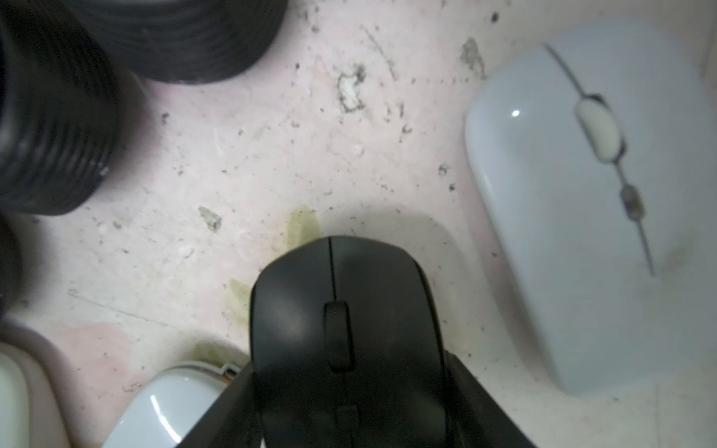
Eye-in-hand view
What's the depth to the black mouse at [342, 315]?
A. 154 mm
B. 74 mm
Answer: B.
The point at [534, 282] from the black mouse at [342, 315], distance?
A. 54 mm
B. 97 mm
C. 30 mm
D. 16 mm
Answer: A.
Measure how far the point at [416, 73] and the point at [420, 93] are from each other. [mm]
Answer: 6 mm
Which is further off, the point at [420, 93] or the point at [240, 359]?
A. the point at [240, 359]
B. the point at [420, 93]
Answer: A.
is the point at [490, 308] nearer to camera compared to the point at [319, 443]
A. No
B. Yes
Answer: A.
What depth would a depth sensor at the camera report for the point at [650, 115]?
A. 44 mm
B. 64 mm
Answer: B.
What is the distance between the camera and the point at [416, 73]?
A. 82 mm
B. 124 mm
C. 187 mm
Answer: A.
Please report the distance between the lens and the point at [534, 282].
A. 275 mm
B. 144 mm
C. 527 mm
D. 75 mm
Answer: D.
